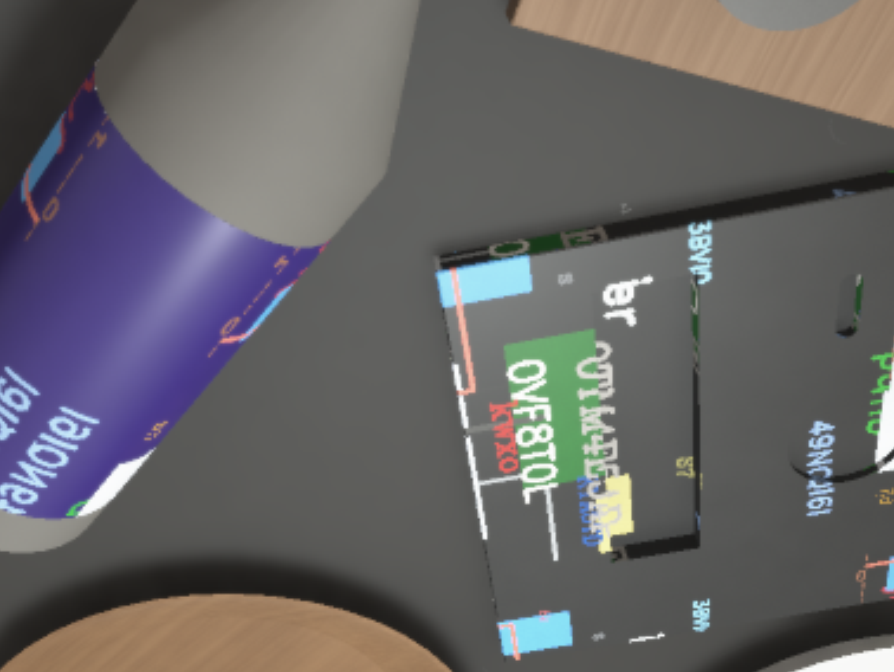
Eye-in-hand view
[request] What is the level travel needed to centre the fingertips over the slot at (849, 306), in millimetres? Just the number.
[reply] 185
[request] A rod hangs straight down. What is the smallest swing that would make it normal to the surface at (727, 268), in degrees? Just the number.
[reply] 0
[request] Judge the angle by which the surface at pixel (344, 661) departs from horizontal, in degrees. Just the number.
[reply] 0
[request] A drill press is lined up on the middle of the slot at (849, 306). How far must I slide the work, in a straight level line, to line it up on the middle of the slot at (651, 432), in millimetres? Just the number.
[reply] 70
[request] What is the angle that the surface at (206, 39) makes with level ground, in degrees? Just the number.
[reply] 50
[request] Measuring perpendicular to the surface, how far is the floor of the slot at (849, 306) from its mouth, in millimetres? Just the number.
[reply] 4
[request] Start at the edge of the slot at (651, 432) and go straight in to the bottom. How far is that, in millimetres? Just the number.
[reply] 7
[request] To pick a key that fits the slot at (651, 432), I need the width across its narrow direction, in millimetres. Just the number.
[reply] 31
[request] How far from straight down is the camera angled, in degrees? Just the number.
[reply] 37
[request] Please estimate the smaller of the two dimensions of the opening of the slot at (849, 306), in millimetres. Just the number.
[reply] 7
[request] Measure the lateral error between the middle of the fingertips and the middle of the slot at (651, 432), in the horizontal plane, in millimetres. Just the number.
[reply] 180
